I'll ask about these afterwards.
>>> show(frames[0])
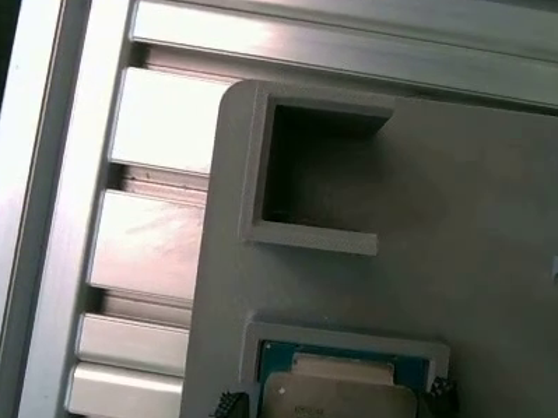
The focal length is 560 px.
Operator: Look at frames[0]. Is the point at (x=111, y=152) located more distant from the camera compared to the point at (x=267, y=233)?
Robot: yes
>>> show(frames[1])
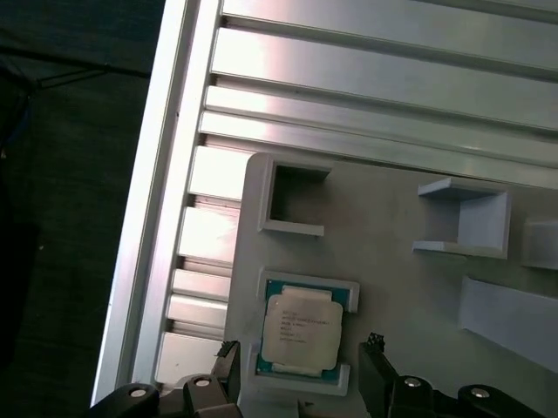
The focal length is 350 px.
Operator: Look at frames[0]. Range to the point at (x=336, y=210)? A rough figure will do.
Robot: 17 cm
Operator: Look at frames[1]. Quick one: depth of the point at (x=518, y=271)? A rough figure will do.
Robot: 21 cm
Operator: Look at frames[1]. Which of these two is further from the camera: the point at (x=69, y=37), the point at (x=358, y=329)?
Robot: the point at (x=69, y=37)
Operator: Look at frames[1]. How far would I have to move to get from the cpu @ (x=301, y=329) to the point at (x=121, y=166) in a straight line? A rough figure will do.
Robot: 103 cm
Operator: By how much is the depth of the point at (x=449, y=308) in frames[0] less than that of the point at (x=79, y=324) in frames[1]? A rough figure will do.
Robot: 87 cm
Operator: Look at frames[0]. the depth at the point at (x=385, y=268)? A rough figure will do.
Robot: 17 cm
